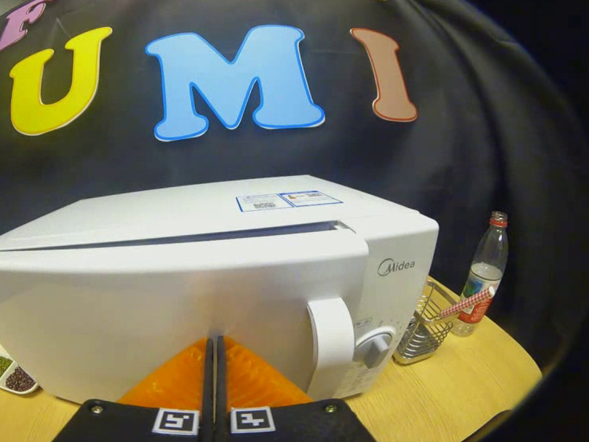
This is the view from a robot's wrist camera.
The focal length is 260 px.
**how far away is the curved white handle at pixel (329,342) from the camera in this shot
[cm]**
11.7

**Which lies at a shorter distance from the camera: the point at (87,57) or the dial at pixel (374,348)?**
dial at pixel (374,348)

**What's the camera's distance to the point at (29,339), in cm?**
10.1

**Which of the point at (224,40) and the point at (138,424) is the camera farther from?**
point at (224,40)

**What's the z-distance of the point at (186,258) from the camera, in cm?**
11.2

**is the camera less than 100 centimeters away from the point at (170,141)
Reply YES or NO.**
YES

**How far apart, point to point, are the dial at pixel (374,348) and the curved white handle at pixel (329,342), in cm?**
8.7

